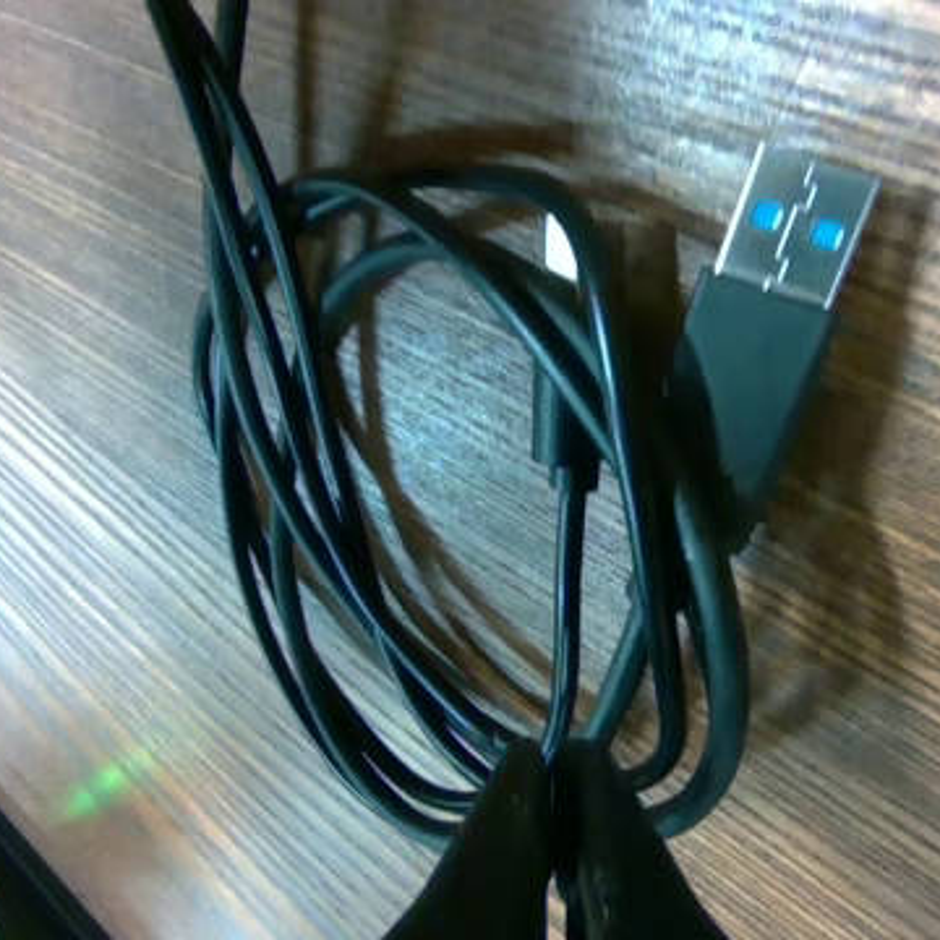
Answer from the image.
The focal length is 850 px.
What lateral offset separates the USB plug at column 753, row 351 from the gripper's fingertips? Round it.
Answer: right 2 centimeters
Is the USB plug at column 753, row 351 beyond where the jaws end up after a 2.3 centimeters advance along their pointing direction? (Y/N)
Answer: N
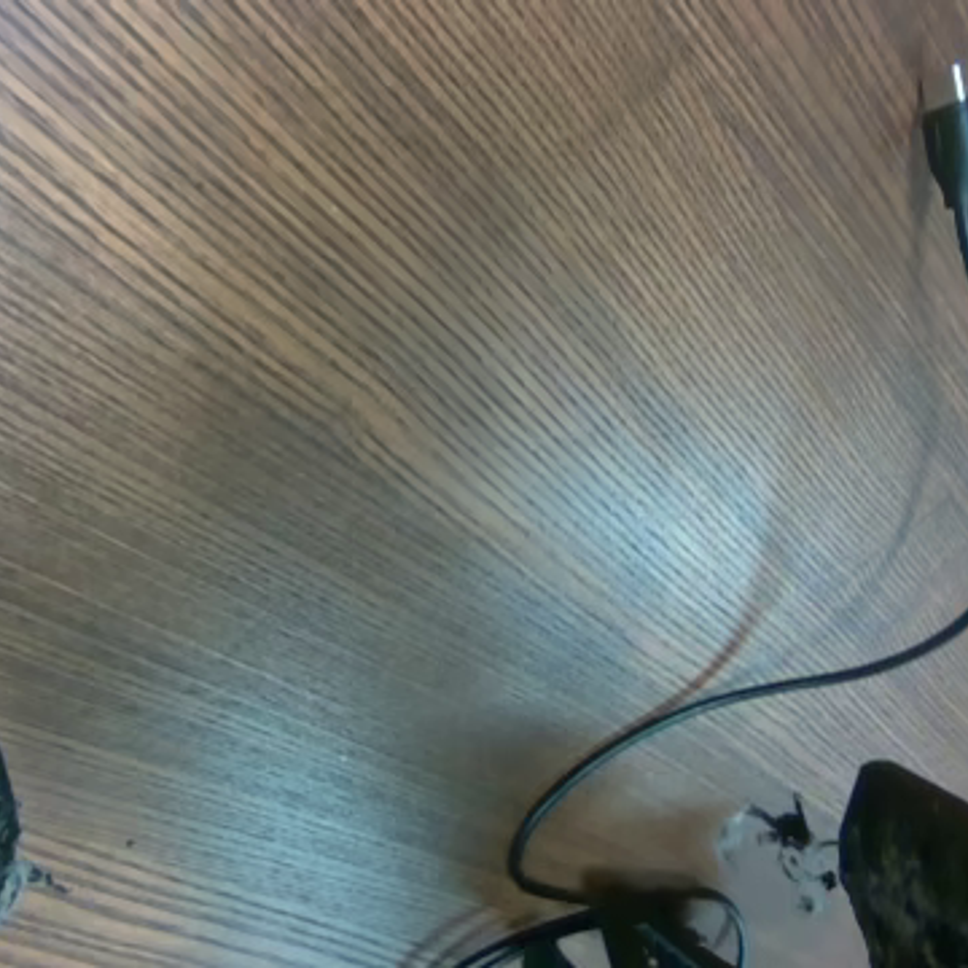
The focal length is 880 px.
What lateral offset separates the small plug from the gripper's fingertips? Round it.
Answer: right 11 centimeters
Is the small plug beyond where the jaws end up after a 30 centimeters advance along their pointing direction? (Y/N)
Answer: N
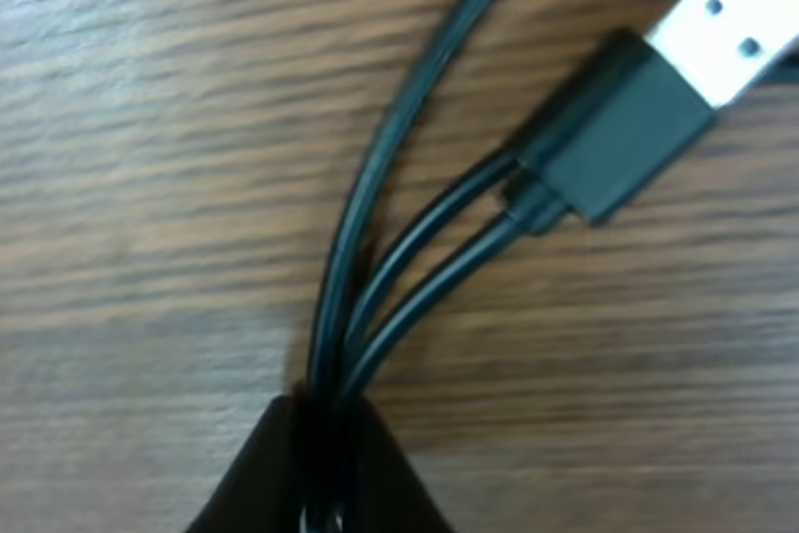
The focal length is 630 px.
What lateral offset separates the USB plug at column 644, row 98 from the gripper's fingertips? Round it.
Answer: right 4 centimeters
